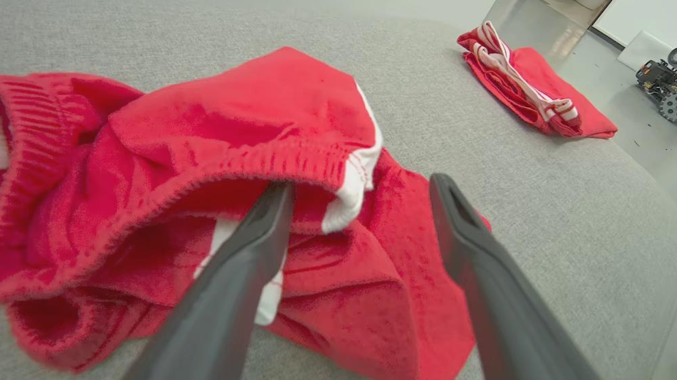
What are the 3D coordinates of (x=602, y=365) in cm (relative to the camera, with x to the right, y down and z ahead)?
(16.5, 11.0, 20.1)

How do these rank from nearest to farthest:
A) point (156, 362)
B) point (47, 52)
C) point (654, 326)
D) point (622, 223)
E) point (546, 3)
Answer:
point (156, 362) < point (47, 52) < point (654, 326) < point (622, 223) < point (546, 3)

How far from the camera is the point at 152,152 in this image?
11.8 cm

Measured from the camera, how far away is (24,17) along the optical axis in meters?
0.207

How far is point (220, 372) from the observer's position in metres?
0.063

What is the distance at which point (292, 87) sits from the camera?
149 mm

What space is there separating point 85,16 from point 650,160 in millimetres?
2090

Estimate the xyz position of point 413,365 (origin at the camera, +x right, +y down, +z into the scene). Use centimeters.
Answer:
(2.7, 6.2, 12.0)

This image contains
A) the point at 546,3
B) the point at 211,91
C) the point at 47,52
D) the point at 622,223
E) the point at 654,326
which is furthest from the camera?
the point at 546,3

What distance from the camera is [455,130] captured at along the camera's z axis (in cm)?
28.8

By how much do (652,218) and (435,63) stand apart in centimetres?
29.5

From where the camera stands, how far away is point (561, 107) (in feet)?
1.047

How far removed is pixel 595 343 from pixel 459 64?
1.062 ft

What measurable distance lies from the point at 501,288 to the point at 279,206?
5.7 cm

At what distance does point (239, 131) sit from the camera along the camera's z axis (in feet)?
0.407

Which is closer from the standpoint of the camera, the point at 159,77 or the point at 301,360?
the point at 301,360

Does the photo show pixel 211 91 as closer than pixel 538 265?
Yes

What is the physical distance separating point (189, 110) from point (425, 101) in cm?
23.0

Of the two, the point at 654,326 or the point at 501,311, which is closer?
the point at 501,311

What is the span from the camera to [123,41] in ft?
0.720

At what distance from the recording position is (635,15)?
2.687 metres

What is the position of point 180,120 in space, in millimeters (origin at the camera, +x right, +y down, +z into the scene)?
(-60, -27, 125)

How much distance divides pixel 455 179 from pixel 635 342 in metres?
0.171
